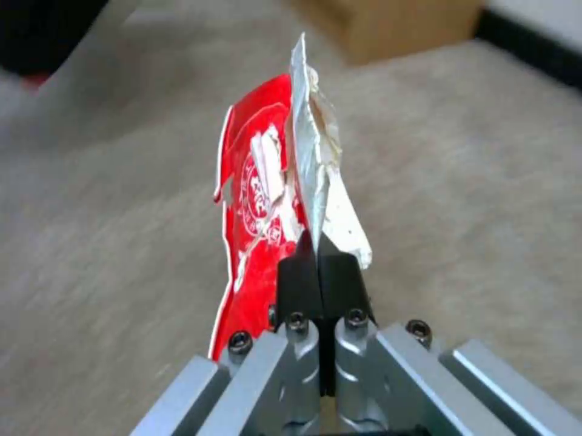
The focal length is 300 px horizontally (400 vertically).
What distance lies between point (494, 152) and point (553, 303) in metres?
0.167

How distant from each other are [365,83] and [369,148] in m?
0.123

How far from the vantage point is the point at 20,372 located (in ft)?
0.579

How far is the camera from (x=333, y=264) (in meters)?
0.112

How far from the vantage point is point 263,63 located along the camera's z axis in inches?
17.17

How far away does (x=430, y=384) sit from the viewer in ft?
0.207

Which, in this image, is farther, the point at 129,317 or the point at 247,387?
the point at 129,317

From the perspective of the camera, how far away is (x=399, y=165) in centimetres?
33.0

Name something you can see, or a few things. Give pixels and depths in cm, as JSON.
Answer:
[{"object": "packet", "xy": [260, 205], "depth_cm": 15.3}]

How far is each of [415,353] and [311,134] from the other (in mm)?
82

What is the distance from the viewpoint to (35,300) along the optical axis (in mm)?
202

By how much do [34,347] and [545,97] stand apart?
659 mm

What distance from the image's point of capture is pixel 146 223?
0.250m

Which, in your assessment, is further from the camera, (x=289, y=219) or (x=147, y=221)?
(x=147, y=221)

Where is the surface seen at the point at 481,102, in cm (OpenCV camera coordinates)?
(28.0, -12.4, 43.7)

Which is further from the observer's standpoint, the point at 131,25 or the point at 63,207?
the point at 131,25

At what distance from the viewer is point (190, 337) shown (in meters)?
0.200

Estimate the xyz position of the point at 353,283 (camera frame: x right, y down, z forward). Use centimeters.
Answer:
(2.2, 1.8, 10.4)
